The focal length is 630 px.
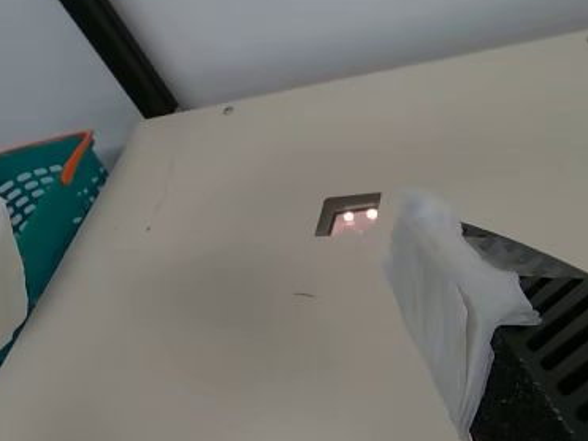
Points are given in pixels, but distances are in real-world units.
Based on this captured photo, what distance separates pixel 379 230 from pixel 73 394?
35.3 centimetres

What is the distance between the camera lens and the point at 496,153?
0.600 metres

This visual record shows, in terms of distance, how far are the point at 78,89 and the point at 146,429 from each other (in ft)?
2.086

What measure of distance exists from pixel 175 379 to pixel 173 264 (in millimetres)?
151

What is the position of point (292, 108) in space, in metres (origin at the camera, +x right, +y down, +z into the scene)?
(-0.003, -0.139, 0.788)

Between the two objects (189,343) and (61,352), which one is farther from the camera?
(61,352)

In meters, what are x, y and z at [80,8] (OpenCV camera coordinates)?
(-0.284, -0.281, 0.812)

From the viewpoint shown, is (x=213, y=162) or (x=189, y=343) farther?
(x=213, y=162)

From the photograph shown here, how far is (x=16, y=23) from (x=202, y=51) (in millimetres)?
306

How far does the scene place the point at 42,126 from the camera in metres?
1.098

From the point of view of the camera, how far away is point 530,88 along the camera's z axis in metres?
0.637

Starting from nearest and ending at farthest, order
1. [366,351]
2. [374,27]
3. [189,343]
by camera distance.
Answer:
[366,351] < [189,343] < [374,27]

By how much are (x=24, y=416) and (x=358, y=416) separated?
373mm

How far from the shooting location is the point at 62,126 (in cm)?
108.1

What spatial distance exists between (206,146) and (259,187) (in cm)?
13.8

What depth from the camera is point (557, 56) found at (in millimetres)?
650

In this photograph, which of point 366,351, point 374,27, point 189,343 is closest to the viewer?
point 366,351

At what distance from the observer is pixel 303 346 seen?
0.546 meters

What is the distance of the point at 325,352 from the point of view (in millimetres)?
533

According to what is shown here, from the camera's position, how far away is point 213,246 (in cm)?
68.1

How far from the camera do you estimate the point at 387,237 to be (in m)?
0.589

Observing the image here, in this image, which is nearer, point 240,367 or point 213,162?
point 240,367

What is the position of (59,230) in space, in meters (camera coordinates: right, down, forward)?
(-0.306, 0.013, 0.790)
